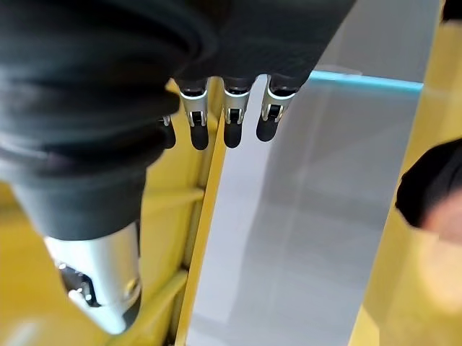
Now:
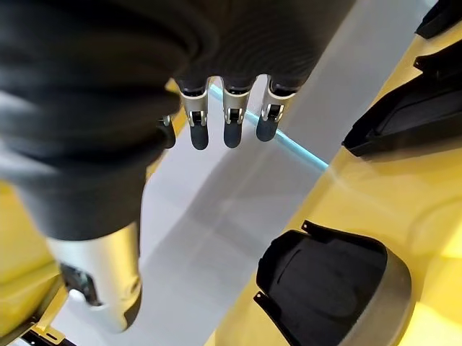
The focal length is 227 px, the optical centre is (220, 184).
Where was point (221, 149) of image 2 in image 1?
hidden
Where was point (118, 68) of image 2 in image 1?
on the gripper
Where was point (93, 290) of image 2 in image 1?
on the gripper
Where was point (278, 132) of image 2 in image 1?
[326, 73]
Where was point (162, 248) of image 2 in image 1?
[250, 246]
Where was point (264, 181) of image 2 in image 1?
[333, 133]
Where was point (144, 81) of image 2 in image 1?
on the gripper
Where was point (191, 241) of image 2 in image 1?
[277, 228]
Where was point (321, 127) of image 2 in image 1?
[377, 44]
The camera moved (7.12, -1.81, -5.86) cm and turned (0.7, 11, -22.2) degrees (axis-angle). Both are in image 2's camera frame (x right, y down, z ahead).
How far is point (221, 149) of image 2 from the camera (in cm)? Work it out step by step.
In image 1: hidden, so can't triangulate
Depth ≈ 74.7 cm
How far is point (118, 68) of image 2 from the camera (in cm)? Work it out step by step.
In image 1: it moves with the camera, so can't triangulate
Depth ≈ 4.7 cm
